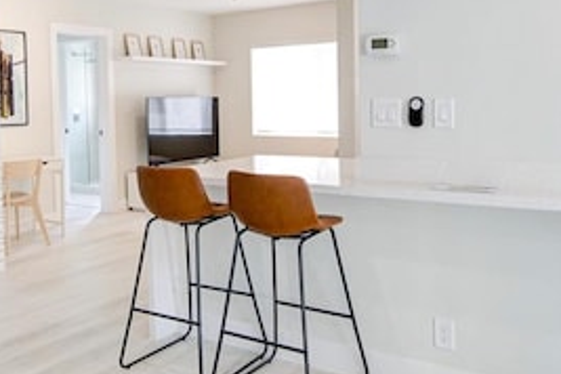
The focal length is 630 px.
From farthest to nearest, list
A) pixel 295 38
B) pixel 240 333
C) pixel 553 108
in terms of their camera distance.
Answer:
1. pixel 295 38
2. pixel 240 333
3. pixel 553 108

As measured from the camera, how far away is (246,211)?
2.57 meters

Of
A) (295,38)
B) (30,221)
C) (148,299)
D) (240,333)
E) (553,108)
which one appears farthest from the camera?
(295,38)

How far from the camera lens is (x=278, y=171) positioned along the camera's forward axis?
10.1 ft

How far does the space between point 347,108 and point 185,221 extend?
310 centimetres

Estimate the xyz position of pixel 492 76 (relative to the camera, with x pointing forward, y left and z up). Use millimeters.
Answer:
(2630, -854, 460)

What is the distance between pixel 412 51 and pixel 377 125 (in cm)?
36

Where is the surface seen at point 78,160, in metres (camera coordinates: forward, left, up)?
(8.87, 2.94, 0.39)

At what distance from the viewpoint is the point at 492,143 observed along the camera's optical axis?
8.76 feet

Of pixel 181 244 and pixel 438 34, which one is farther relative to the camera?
pixel 181 244

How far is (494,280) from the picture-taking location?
105 inches

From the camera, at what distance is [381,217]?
9.38ft

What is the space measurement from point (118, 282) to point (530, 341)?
112 inches

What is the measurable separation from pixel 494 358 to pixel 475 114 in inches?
38.7

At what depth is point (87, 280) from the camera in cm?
457

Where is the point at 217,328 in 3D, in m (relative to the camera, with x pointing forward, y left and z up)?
(3.40, 0.35, -0.74)

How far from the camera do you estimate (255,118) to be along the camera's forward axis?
8.48m

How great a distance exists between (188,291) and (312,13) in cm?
535

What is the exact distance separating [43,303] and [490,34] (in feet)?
10.2

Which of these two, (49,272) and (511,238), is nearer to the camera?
(511,238)

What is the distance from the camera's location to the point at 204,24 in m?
8.52

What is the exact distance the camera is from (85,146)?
8756mm

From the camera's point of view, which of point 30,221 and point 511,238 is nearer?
point 511,238
